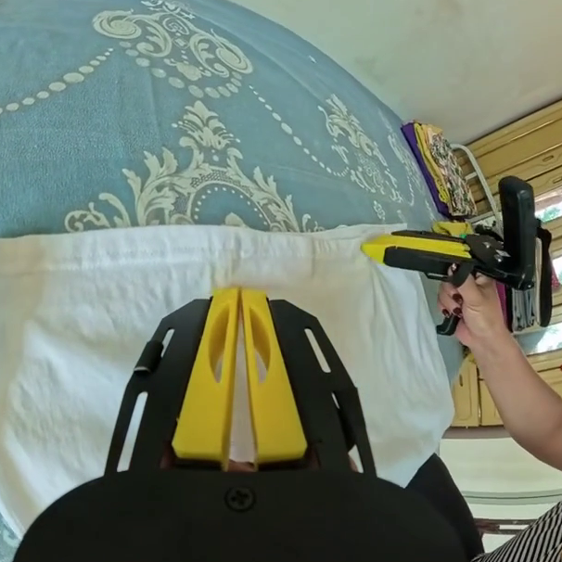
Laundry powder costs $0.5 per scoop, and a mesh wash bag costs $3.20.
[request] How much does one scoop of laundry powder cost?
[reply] One scoop of laundry powder costs $0.5.
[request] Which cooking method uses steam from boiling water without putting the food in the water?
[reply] Steaming
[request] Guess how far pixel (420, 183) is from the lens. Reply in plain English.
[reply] Somewhere near 44.9 inches.
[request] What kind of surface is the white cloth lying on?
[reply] It is lying on a surface covered with blue fabric that has a pale ornamental pattern.
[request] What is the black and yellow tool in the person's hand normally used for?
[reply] Gripping and picking things up
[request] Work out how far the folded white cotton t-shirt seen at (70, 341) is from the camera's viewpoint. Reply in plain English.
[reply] Around 6.2 inches.
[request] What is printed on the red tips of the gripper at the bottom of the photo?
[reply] The gripper's tips are yellow, not red, and no print can be seen on them.
